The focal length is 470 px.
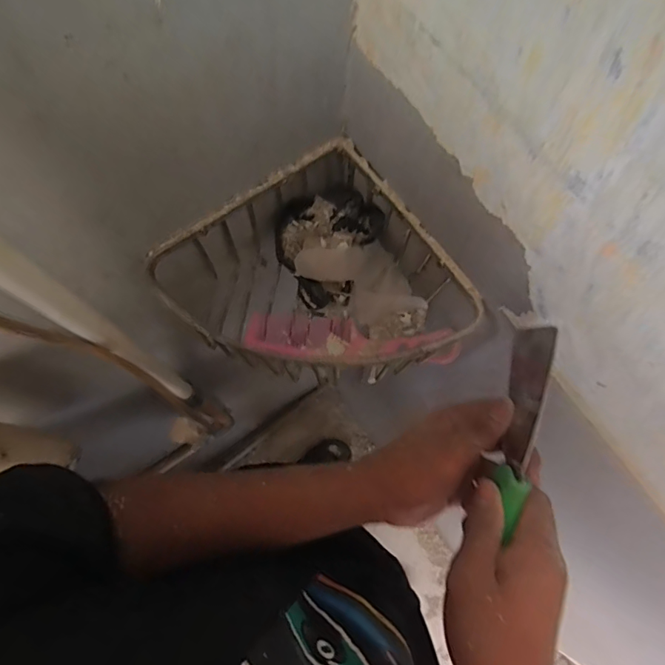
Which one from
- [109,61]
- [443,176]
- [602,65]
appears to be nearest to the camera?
[602,65]

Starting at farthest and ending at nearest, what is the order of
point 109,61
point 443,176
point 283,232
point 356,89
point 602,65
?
1. point 283,232
2. point 356,89
3. point 443,176
4. point 109,61
5. point 602,65

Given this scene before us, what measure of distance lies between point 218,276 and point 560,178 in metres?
0.312

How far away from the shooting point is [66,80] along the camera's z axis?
23.0cm

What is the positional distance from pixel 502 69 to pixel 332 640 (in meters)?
0.345

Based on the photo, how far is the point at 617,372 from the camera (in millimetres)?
282

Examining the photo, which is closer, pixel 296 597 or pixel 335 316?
pixel 296 597

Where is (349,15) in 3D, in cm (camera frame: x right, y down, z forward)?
(1.1, -20.1, 30.0)

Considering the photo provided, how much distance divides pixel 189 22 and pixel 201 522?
316 millimetres

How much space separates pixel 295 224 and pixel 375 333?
13.1cm

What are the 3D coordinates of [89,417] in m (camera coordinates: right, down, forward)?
(-0.294, 0.103, 0.574)

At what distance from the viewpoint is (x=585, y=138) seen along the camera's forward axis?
0.689 ft

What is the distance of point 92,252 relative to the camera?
0.339 meters

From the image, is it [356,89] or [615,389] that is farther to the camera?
[356,89]

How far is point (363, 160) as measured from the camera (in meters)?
0.402

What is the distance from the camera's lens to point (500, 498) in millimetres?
306

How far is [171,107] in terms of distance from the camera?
0.284 m

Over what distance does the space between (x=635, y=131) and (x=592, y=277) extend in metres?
0.085

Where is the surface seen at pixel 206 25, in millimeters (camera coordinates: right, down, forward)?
(-66, -161, 249)

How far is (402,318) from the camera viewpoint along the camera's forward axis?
0.443m

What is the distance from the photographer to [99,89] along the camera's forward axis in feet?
0.802

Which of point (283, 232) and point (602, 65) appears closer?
point (602, 65)

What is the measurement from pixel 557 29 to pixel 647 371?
0.585ft
